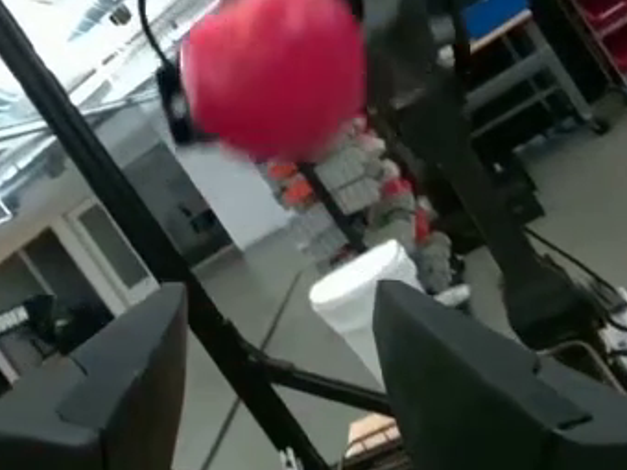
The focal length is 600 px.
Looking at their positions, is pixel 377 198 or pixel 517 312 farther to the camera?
pixel 377 198

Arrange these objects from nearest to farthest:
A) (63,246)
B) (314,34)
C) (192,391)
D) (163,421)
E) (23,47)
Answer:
(163,421), (314,34), (23,47), (192,391), (63,246)

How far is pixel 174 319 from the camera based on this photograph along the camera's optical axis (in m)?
0.086

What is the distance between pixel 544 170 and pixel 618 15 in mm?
1026

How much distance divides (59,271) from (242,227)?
1.605 m

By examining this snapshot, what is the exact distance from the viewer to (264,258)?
5.436 meters

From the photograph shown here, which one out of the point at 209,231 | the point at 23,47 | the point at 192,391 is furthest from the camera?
the point at 209,231

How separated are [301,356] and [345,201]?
1.277 meters

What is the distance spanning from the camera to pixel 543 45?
156.84 inches

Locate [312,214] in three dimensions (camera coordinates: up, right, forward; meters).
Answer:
(0.095, -0.015, 2.764)

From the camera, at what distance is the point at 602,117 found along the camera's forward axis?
422.5 centimetres

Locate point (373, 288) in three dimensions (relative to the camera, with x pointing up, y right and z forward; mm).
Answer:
(-201, 216, 2349)

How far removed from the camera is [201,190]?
513.5cm

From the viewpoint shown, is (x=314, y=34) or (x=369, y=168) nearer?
(x=314, y=34)

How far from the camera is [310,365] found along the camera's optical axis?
11.208 feet

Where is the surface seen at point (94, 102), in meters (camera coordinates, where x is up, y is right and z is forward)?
(1.085, -1.788, 4.618)

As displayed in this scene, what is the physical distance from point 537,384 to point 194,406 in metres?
4.120

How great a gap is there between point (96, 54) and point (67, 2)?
1.872 ft

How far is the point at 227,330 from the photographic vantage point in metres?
0.754

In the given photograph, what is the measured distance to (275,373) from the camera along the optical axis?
0.764m

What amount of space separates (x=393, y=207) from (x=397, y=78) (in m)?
2.762

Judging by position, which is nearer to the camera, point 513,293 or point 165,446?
point 165,446

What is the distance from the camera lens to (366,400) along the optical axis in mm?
756
